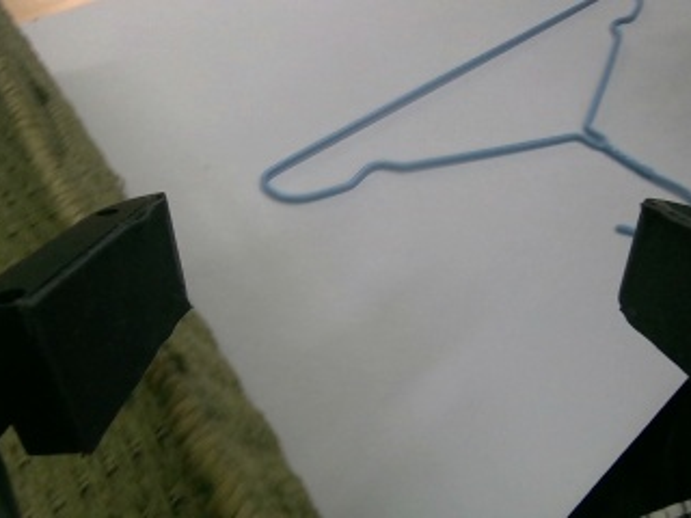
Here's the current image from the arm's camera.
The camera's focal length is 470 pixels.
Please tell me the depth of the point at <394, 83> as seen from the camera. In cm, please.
34.5 cm.
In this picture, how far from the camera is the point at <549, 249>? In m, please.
0.261 m.
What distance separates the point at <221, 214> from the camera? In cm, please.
27.9 cm.
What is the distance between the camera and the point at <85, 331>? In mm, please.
68 mm.
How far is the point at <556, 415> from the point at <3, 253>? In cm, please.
29.5 cm.
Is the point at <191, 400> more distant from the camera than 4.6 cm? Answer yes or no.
Yes.
